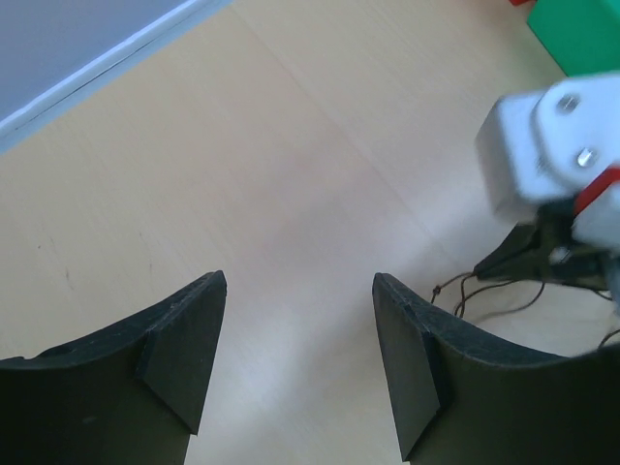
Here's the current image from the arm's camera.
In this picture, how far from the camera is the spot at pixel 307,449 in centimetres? 29.4 cm
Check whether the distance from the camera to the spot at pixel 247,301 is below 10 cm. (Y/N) N
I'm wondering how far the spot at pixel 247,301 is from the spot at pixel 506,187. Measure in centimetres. 24.2 cm
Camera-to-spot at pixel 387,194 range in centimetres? 34.1 cm
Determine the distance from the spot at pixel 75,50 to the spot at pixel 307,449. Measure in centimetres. 44.1 cm
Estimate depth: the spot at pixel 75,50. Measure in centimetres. 38.5 cm
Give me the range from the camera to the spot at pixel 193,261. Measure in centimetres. 33.9 cm
